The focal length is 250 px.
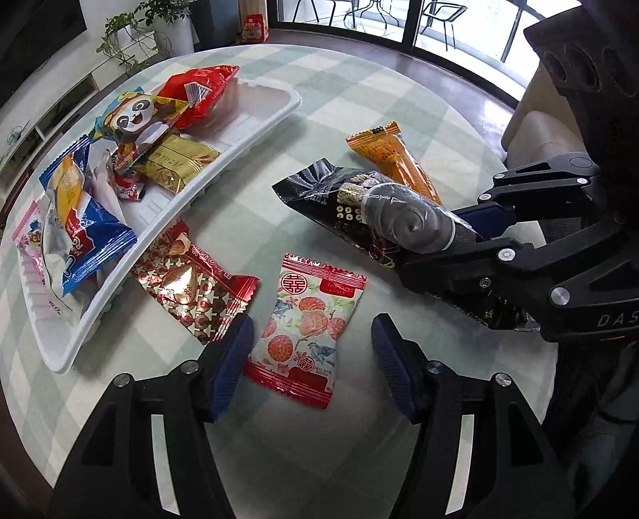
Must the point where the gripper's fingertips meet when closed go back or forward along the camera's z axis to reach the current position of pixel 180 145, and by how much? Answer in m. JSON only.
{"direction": "forward", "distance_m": 0.026}

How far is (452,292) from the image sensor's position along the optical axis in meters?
0.107

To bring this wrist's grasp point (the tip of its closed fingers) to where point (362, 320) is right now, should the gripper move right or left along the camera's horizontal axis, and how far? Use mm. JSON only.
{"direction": "right", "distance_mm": 29}

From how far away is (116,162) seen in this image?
0.135 meters

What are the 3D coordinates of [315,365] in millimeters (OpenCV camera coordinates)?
(2, 58, 121)

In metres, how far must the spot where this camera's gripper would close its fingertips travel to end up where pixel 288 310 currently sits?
0.014

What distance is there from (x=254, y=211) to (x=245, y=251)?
0.100 ft

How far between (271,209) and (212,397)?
0.126 metres

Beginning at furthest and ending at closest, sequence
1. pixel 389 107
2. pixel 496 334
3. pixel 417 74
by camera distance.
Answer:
pixel 417 74, pixel 389 107, pixel 496 334

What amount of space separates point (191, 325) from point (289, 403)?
71mm

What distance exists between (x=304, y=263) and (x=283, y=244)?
20mm

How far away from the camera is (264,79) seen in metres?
0.250

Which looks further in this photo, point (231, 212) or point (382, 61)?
point (382, 61)

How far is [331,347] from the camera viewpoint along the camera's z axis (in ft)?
0.411

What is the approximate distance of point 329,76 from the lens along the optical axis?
0.840 ft

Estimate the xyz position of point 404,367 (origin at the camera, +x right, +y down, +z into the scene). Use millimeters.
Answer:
(33, 39, 77)

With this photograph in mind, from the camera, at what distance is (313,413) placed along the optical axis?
0.111 metres

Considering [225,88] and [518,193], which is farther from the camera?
[225,88]

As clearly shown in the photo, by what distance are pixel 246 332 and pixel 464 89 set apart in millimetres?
2254

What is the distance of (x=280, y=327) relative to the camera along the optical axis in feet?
0.424

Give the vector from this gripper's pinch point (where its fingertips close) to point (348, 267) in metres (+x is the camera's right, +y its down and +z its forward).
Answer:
(0.023, -0.028, 0.016)

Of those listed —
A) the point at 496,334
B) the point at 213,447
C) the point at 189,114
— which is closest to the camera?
the point at 213,447

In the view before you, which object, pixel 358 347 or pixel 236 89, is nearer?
pixel 358 347

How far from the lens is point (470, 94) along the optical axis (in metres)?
1.330

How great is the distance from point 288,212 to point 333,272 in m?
0.052

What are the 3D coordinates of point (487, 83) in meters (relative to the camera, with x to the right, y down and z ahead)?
(1.521, -1.498, 1.312)

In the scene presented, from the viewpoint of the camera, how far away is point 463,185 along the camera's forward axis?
0.595 feet
